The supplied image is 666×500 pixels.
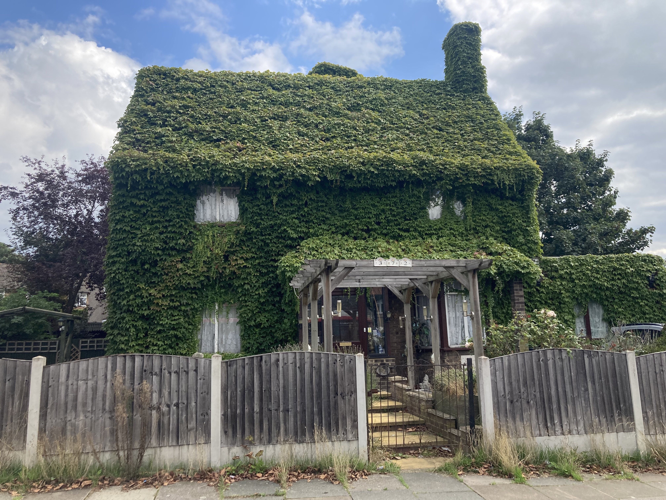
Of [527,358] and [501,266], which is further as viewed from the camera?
[501,266]

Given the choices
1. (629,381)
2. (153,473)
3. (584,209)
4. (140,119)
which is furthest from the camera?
(584,209)

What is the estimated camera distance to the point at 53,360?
42.3ft

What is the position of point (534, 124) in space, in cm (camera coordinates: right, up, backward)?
(1156, 717, -2592)

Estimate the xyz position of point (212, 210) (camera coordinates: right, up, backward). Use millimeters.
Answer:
(-3536, 1166, -13305)

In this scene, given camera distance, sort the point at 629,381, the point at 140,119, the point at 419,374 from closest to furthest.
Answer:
the point at 629,381
the point at 419,374
the point at 140,119

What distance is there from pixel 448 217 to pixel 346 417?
8.93m

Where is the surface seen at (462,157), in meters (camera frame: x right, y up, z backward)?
(4.13, 2.95, -14.39)

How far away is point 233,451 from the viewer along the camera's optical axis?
6.10m

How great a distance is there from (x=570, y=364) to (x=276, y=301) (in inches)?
308

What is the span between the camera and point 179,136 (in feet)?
45.1

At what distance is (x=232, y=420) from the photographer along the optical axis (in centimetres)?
617

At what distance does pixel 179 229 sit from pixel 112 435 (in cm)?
743

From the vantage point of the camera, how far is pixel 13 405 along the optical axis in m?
6.00

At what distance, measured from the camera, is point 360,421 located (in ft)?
20.7

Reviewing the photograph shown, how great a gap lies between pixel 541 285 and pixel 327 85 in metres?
10.0

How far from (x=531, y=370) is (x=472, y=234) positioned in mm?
7490

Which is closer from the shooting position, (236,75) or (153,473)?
(153,473)

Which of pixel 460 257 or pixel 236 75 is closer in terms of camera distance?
pixel 460 257

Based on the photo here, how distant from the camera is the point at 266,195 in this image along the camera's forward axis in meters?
13.3

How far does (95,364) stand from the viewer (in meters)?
6.23

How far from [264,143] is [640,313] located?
41.0 ft

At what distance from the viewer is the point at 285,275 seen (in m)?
12.0
